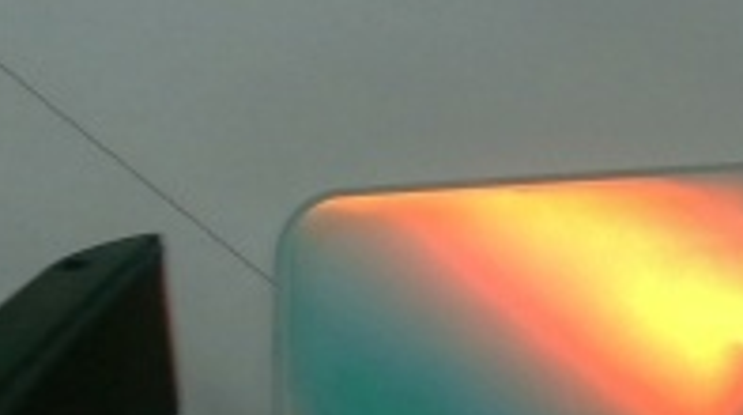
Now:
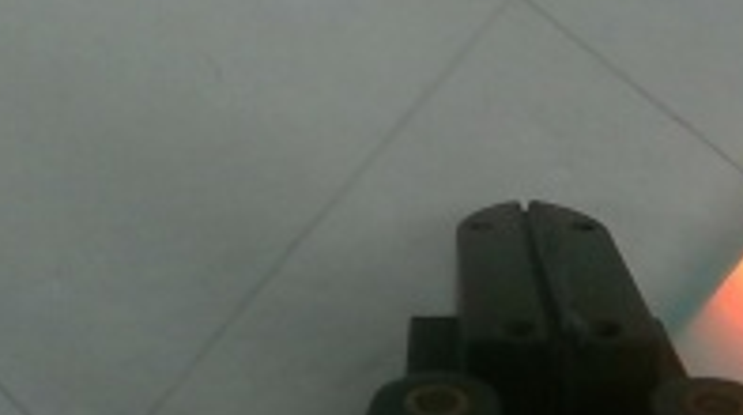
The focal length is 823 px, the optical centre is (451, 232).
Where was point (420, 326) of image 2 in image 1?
on the gripper
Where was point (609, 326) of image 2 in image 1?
on the gripper
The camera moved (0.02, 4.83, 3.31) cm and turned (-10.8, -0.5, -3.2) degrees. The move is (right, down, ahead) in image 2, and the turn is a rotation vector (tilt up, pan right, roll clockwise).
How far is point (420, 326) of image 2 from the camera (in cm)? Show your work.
In image 1: it moves with the camera, so can't triangulate
Estimated depth ≈ 8.8 cm
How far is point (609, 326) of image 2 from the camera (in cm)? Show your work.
In image 1: it moves with the camera, so can't triangulate
Estimated depth ≈ 7.8 cm
